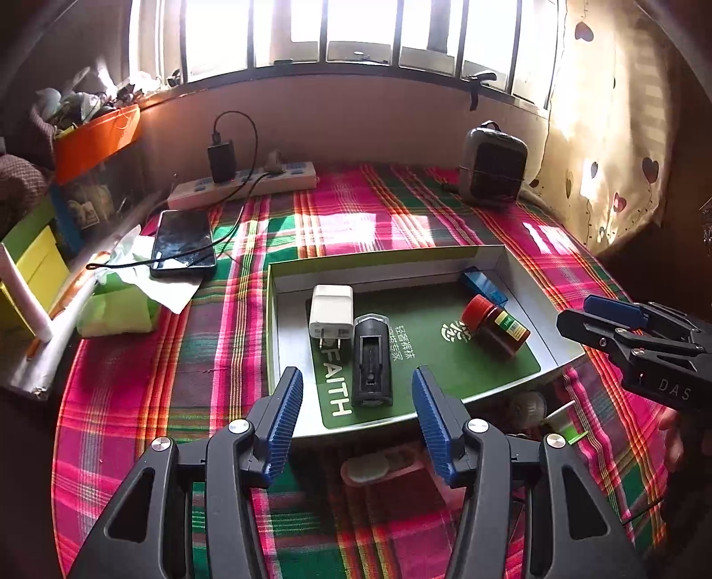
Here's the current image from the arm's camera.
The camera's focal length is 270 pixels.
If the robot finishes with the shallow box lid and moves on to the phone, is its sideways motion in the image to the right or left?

left

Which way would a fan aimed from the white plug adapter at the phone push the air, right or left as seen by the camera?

left

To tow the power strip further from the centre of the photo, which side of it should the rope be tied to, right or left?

left

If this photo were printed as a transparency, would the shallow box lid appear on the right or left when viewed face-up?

right

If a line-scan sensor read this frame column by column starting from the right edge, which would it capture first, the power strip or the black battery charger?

the black battery charger

